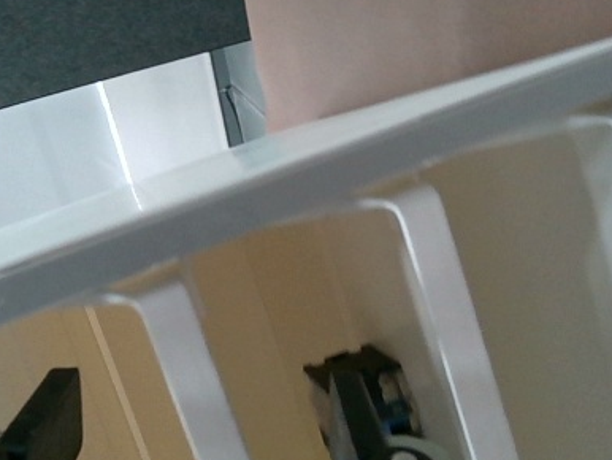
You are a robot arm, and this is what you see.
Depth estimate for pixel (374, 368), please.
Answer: 9.1 inches
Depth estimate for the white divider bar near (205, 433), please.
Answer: 5.7 inches
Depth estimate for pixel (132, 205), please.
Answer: 5.4 inches
